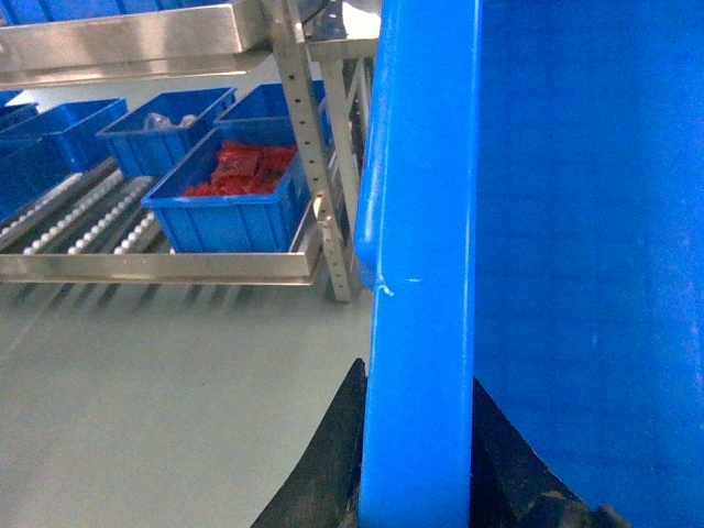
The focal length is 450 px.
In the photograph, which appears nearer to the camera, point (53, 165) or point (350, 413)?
point (350, 413)

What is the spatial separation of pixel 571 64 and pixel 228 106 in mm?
1782

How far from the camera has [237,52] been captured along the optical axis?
748mm

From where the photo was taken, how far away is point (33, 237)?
1.374m

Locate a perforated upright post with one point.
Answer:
(307, 143)

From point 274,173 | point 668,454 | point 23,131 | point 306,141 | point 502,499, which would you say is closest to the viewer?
point 502,499

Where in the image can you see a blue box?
[238, 191]

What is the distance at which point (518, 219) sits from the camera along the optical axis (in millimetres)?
228

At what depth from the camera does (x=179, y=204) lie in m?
1.078

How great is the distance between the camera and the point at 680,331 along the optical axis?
0.207 m

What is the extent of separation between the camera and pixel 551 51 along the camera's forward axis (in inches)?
9.70

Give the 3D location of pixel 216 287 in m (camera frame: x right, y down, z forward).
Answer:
(-0.524, 0.049, 1.597)

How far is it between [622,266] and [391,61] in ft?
0.629

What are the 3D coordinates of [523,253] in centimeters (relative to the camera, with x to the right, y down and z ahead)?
(8.1, -1.0, 22.5)

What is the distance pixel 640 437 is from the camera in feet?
0.643

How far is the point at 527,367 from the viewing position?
21.1cm

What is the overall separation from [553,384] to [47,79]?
102.4 centimetres

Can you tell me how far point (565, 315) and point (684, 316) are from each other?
54mm

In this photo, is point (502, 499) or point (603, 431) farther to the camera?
point (603, 431)
